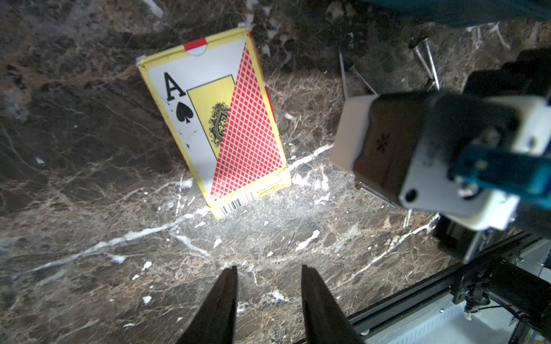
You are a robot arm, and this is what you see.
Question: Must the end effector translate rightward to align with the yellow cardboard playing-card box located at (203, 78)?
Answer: no

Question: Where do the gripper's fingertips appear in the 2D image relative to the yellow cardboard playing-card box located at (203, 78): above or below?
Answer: below

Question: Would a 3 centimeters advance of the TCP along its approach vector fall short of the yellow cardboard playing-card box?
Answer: yes

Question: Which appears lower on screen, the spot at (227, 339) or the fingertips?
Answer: the spot at (227, 339)

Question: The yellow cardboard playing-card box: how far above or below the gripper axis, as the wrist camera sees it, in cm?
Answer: 8.0 centimeters up

